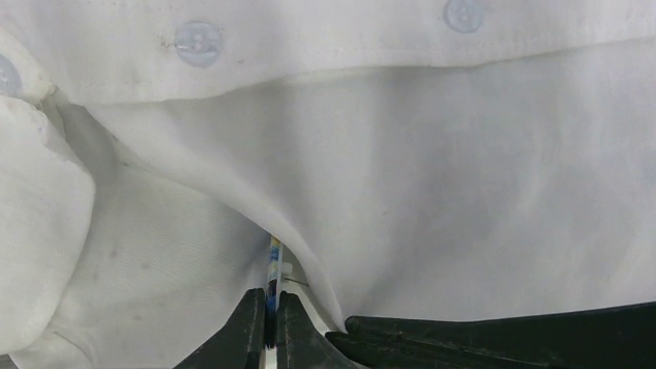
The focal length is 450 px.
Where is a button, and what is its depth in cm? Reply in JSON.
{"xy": [198, 35], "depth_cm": 12.4}
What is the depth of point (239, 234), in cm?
15.4
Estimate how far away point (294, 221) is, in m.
0.148
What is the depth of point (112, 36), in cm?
12.1
